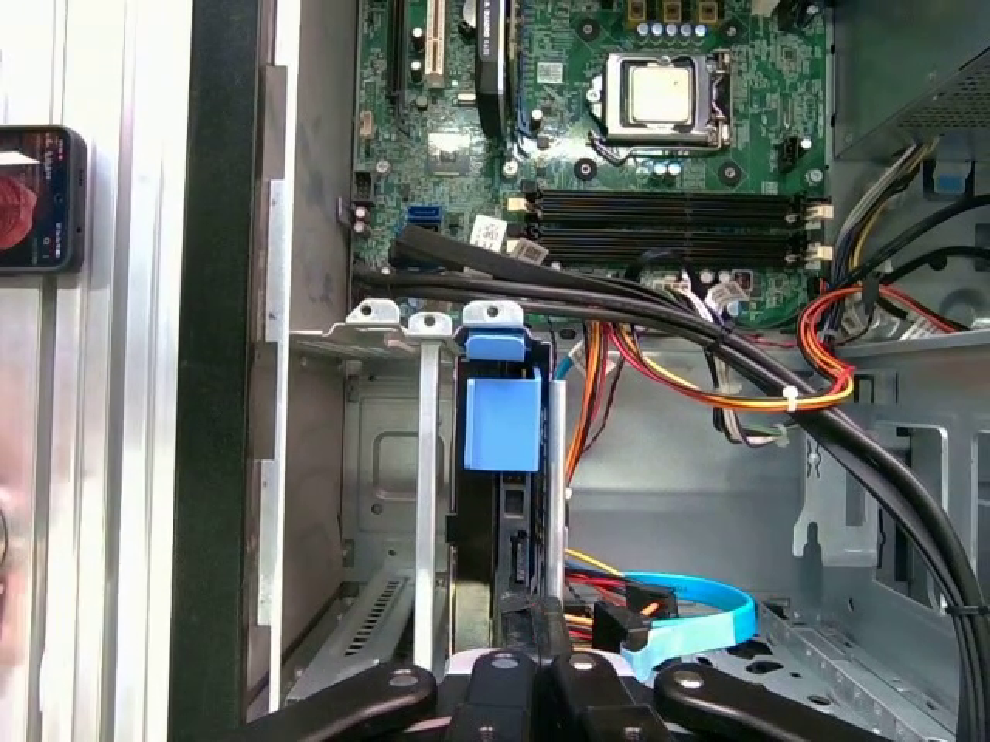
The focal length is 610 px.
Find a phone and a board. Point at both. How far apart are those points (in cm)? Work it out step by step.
Phone: at (42, 158), depth ≈ 32.3 cm
Board: at (778, 68), depth ≈ 31.5 cm
Offset across the image ≈ 39.2 cm
Depth offset = 32.3 - 31.5 = 0.8 cm
Total distance = √(offset across the image² + depth offset²) = √(39.2² + 0.8²) = 39.2 cm
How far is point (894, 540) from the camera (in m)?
0.31
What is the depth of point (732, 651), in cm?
27.4
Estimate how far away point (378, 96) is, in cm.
31.6
